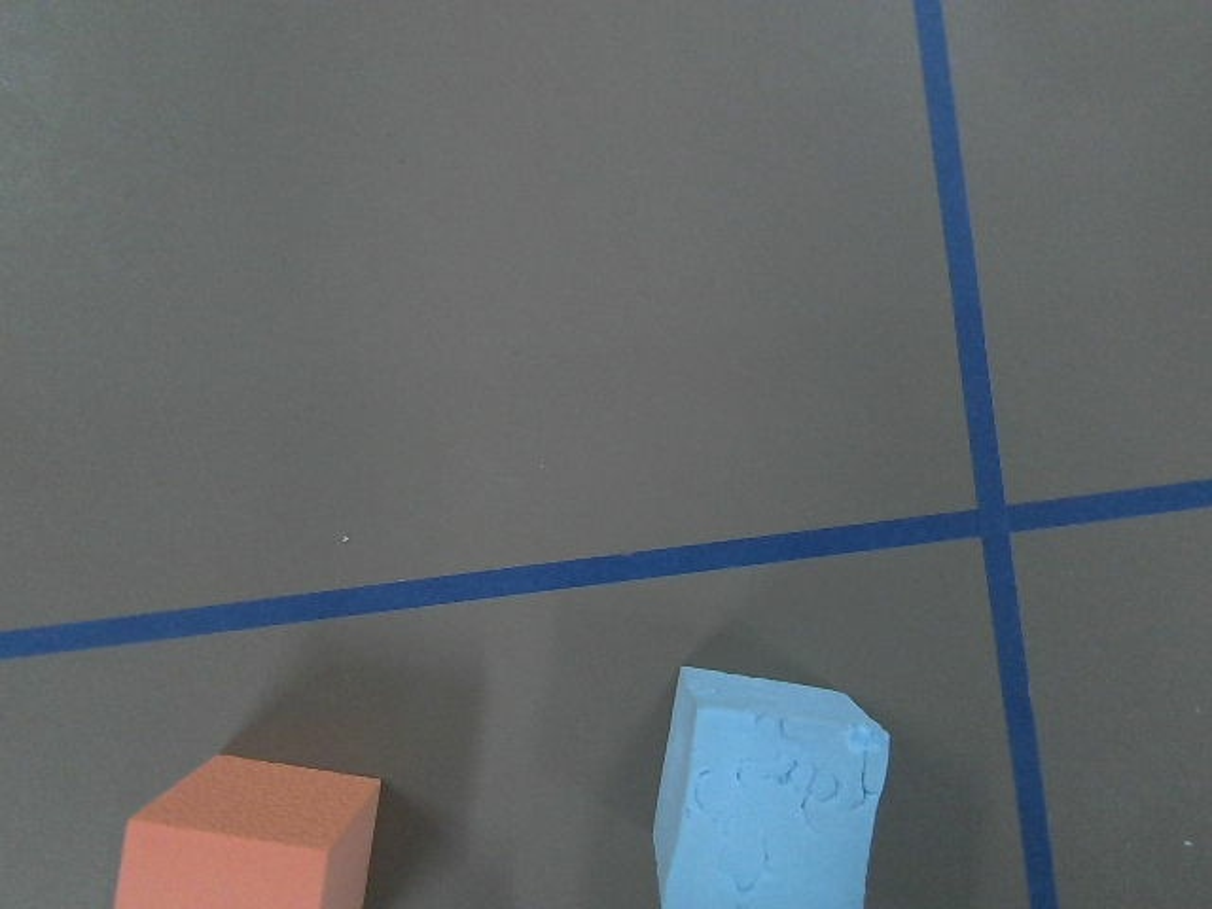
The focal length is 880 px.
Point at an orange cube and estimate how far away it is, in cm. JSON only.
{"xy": [250, 834], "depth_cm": 25.9}
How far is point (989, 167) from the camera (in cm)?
31.2
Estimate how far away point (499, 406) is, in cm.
31.2
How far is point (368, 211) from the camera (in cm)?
31.3
